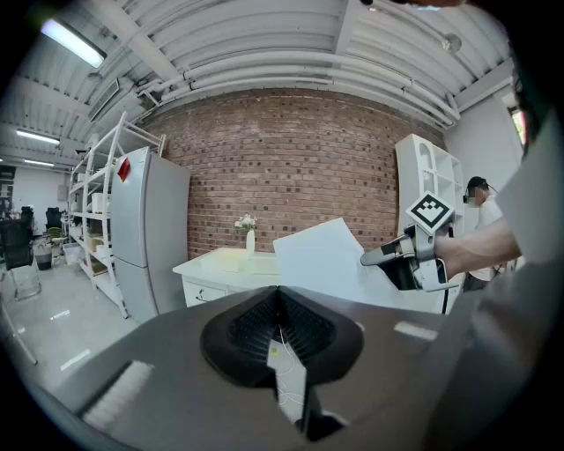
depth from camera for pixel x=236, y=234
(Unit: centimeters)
approximately 124.3cm
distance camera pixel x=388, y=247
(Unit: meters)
approximately 0.206m
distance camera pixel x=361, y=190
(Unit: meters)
approximately 1.177m
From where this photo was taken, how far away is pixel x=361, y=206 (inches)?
approximately 46.6in
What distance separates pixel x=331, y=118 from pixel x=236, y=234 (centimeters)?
approximately 158.0cm
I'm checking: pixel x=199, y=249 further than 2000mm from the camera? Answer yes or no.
no
